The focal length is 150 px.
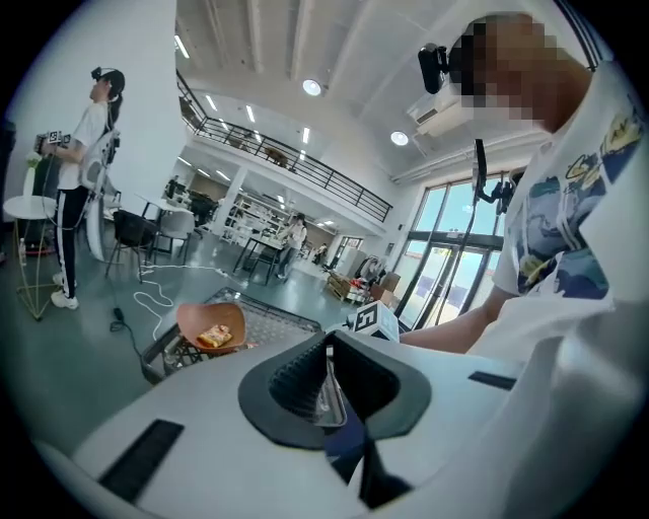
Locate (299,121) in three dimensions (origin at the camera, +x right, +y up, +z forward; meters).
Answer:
(-0.889, 4.494, 4.042)

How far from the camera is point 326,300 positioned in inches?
134.91

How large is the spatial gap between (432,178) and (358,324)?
5476 mm

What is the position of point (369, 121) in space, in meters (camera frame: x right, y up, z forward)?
(1.398, 4.430, 3.922)

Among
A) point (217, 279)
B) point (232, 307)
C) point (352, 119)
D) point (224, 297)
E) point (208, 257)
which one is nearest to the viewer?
point (232, 307)

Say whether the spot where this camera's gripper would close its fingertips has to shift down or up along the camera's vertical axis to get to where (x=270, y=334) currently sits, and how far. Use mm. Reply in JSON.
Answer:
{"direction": "down", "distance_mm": 300}

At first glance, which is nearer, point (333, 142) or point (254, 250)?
point (254, 250)

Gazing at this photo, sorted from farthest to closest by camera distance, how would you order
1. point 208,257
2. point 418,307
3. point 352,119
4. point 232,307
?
point 352,119, point 418,307, point 208,257, point 232,307

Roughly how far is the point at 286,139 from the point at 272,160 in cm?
91.5

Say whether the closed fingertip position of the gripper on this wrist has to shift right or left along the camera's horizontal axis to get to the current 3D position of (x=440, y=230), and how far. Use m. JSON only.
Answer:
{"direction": "right", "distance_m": 3.065}

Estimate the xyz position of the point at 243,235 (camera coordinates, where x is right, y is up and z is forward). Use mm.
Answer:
(-2470, 637, 4237)

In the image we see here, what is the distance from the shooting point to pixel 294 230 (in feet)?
11.61

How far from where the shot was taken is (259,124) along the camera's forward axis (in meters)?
4.08

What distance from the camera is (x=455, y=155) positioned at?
2785mm

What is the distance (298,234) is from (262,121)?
443.5 centimetres

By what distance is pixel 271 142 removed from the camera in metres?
4.40

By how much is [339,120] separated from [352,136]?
71.1 centimetres

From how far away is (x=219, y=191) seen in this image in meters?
5.22

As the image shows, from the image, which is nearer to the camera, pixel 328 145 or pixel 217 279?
pixel 217 279

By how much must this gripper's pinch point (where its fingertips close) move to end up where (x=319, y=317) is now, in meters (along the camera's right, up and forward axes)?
(-0.121, -0.983, 2.389)

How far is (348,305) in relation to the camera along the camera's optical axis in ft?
12.24

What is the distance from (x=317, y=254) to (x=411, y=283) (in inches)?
130.01

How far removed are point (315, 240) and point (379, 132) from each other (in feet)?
14.96

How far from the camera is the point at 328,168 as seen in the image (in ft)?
15.74

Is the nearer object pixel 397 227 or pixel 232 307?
pixel 232 307

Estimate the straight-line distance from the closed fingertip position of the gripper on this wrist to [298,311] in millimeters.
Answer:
2453

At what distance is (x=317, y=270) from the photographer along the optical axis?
5.42 m
